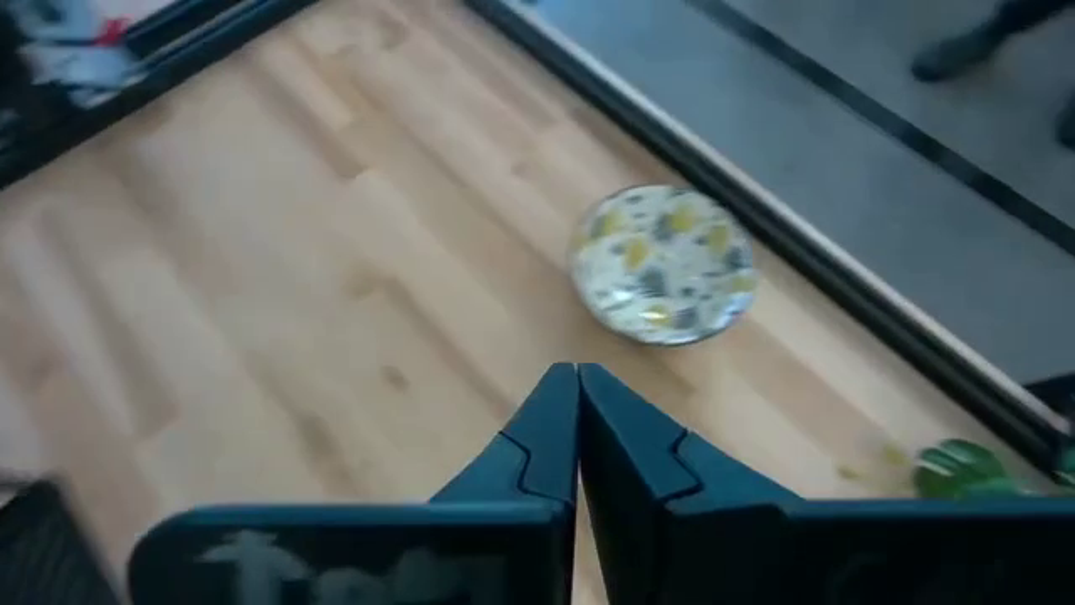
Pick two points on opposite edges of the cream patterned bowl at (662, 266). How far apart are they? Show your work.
Real size ≈ 12.1 cm
Opposite edges: (579, 292), (744, 237)
Apparent size = √((744 − 579)² + (292 − 237)²) = 174 px
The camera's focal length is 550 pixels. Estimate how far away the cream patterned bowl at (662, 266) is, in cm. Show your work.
Distance = focal length × real size / apparent size = 550 × 12.1 / 174 = 38.2 cm
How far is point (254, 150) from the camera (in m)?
0.480
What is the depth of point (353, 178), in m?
0.465
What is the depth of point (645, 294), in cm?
40.7
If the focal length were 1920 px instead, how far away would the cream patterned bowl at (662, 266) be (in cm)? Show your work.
Distance = focal length × real size / apparent size = 1920 × 12.1 / 174 = 133.5 cm
